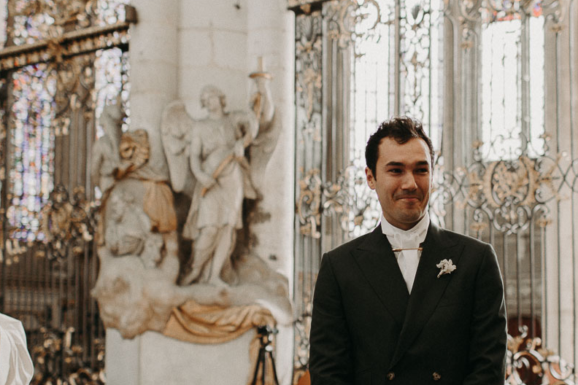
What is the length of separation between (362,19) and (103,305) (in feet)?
10.5

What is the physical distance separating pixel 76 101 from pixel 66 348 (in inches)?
95.3

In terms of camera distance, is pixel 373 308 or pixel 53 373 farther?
pixel 53 373

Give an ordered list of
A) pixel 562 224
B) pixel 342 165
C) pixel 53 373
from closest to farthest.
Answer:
pixel 53 373
pixel 562 224
pixel 342 165

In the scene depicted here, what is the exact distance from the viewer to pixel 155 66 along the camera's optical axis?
9.76 meters

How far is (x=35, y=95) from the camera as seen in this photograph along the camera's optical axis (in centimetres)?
1199

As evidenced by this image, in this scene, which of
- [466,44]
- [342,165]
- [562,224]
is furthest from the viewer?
[342,165]

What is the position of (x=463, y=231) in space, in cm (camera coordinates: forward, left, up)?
(1355, -208, -47)

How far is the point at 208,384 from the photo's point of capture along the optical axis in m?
9.36

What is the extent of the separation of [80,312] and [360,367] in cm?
1263

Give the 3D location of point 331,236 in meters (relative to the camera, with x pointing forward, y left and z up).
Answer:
(10.07, -0.38, -0.39)

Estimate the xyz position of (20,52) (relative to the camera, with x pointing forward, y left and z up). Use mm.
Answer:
(11925, 2739, 1443)

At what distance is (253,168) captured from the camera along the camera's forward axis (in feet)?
31.0

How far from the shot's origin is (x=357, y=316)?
10.0 feet

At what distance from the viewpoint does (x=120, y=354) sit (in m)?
9.63

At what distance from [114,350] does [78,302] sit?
1895 mm

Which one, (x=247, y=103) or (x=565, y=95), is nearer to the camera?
(x=247, y=103)

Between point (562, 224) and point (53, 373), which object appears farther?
point (562, 224)

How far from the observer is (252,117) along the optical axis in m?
9.26

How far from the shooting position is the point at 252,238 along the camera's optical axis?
31.4 feet

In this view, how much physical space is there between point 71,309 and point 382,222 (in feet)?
31.8

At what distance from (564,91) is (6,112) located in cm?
600

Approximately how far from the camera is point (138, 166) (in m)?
9.52
